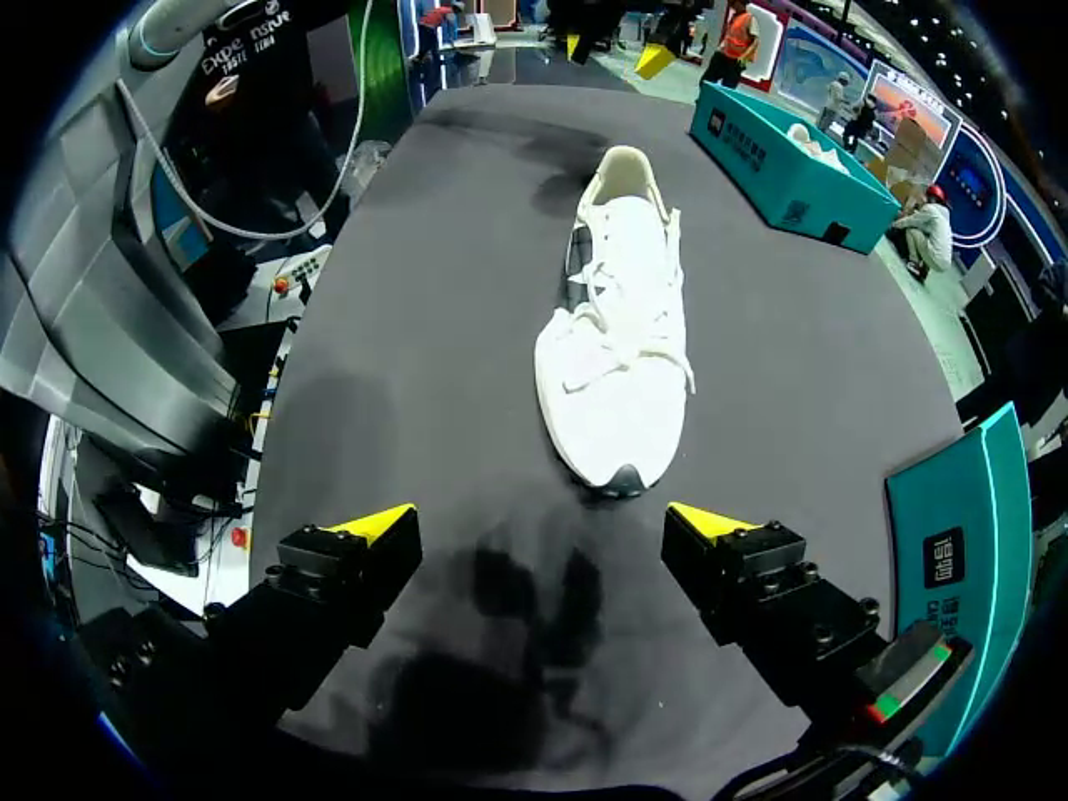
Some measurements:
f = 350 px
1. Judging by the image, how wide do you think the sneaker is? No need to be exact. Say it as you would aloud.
Ten centimetres.
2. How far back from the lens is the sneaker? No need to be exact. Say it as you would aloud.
Twenty-two centimetres.
